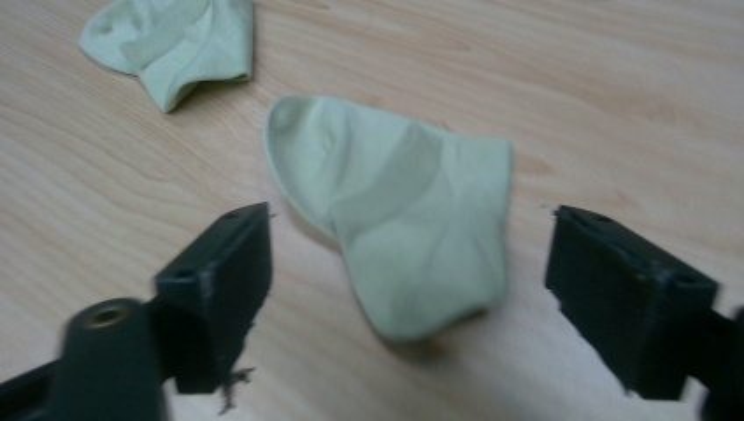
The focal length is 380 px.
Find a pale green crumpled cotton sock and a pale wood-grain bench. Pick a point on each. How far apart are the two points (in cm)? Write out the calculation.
Pale green crumpled cotton sock: pixel (404, 230), depth ≈ 16.7 cm
Pale wood-grain bench: pixel (616, 90), depth ≈ 20.2 cm
Gap across the image ≈ 13.8 cm
Depth gap = 20.2 - 16.7 = 3.5 cm
Total distance = √(gap across the image² + depth gap²) = √(13.8² + 3.5²) = 14.2 cm
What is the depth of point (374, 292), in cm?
15.4
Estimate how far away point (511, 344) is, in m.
0.14
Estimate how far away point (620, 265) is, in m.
0.07
